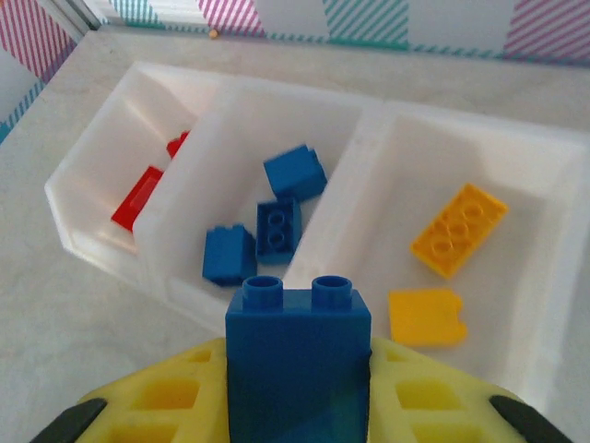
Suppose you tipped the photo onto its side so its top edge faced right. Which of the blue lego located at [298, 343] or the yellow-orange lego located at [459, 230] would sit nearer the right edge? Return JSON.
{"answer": "the yellow-orange lego"}
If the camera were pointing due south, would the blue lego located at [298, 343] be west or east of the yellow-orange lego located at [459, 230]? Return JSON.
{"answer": "east"}
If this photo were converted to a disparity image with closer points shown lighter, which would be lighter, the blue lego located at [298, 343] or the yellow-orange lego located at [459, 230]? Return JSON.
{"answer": "the blue lego"}
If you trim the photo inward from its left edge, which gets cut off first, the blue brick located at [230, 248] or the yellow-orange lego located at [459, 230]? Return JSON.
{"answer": "the blue brick"}
